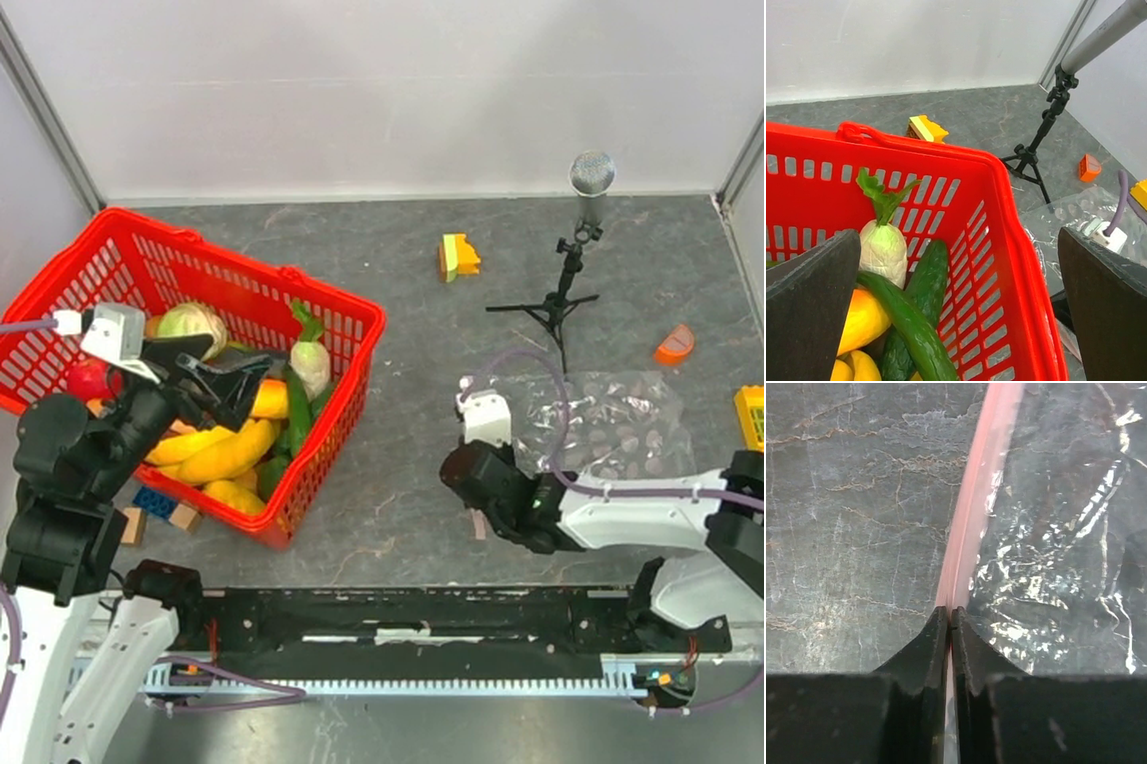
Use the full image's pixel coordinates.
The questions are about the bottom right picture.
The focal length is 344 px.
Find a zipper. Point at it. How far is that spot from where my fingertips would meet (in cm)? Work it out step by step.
Where the fingertips would meet: pixel (949, 613), depth ≈ 15.0 cm
Zipper: pixel (980, 503), depth ≈ 16.2 cm
Forward = object depth − fingertip depth = 16.2 − 15.0 = 1.2 cm
Right of the fingertips ≈ 1.5 cm
Down from the fingertips ≈ -5.0 cm
Total distance = √(forward² + right² + down²) = √(1.2² + 1.5² + (-5.0)²) = 5.4 cm
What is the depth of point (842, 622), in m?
0.160
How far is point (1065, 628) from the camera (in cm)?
16.3
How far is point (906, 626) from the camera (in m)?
0.161
